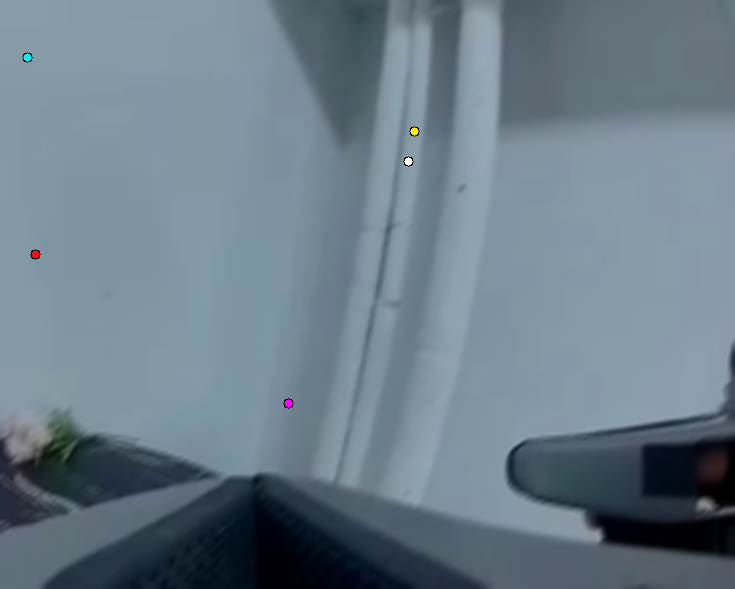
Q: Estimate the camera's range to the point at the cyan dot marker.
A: That's 20.0 inches.
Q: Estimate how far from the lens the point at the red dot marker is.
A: It's about 23.3 inches away.
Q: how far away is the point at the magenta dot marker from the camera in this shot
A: It's about 48.7 inches away.
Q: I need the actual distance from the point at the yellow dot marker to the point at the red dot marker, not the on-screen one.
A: Around 33.1 inches.
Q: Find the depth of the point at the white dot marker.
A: Its depth is about 34.8 inches.
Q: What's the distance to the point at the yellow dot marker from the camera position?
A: Looks like 34.8 inches.
